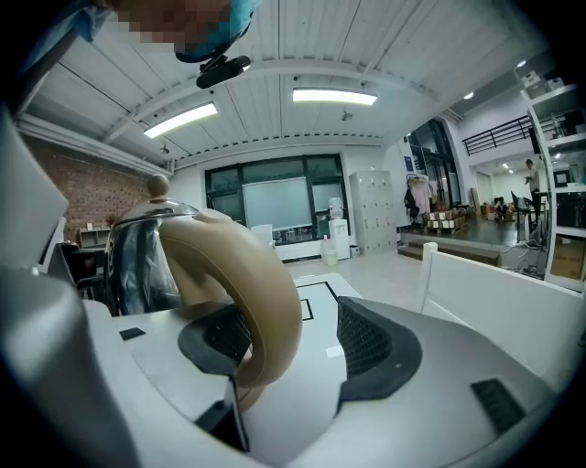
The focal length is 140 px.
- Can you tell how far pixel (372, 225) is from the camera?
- 9 feet
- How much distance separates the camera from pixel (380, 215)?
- 9 feet
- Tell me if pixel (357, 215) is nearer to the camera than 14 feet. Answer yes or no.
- yes
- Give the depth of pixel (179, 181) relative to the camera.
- 9 feet
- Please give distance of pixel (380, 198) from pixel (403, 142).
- 8 feet
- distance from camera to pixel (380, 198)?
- 9 feet
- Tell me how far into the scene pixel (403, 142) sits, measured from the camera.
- 10 feet
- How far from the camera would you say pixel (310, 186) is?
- 11 feet
